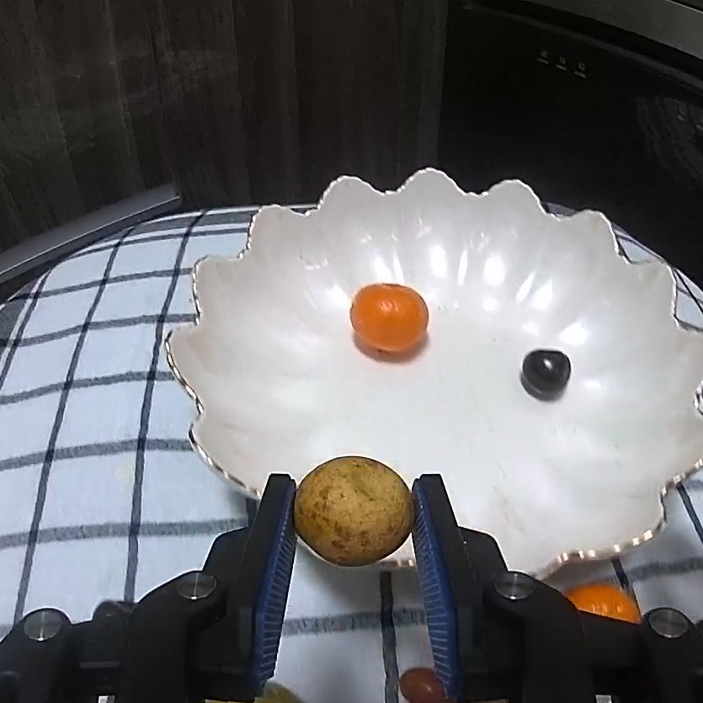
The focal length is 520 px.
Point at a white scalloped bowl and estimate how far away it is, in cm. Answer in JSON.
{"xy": [613, 460], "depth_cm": 24.8}
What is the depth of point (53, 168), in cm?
48.9
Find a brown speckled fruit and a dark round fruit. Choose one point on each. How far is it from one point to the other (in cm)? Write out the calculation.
Brown speckled fruit: pixel (354, 510), depth ≈ 10.9 cm
Dark round fruit: pixel (545, 371), depth ≈ 28.0 cm
Difference across the image ≈ 11.3 cm
Depth difference = 28.0 - 10.9 = 17.1 cm
Straight-line distance = √(difference across the image² + depth difference²) = √(11.3² + 17.1²) = 20.5 cm
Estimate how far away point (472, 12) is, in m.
0.57
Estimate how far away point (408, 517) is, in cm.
11.3
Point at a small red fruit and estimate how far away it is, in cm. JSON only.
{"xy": [428, 691], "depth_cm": 17.6}
